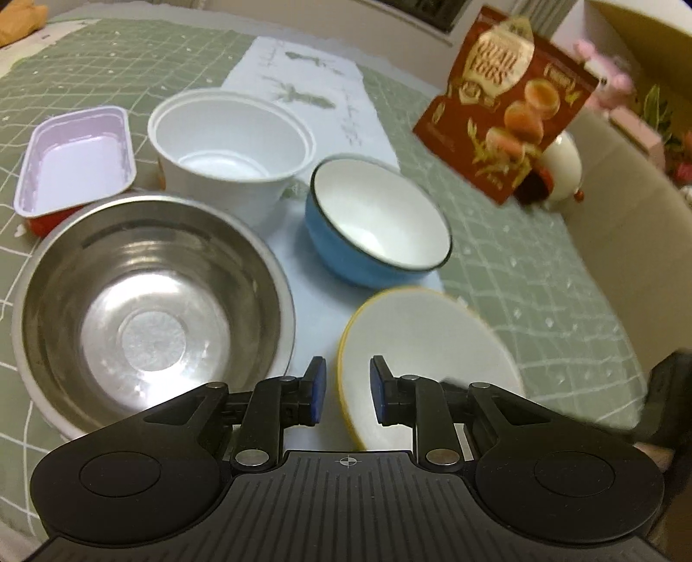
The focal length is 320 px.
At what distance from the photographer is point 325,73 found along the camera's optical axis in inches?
25.23

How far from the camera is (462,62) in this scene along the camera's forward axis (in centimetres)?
50.9

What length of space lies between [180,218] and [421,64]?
2.174 m

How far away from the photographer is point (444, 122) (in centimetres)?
56.6

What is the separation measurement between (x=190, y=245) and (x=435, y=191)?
0.385 meters

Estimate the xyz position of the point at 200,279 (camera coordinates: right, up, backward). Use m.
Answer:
(-0.107, 0.004, -0.217)

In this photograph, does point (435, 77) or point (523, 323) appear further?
point (435, 77)

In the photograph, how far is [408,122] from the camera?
640mm

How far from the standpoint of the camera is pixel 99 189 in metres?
0.230

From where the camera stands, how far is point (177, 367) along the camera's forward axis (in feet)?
0.616

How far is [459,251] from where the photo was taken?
1.328 feet

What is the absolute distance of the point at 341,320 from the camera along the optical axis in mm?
266

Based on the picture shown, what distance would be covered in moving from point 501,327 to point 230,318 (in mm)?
296

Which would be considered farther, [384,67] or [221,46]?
[384,67]

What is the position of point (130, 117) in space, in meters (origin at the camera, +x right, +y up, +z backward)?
(-0.275, 0.213, -0.301)

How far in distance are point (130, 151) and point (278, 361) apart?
23.1cm

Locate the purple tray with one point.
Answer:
(74, 160)
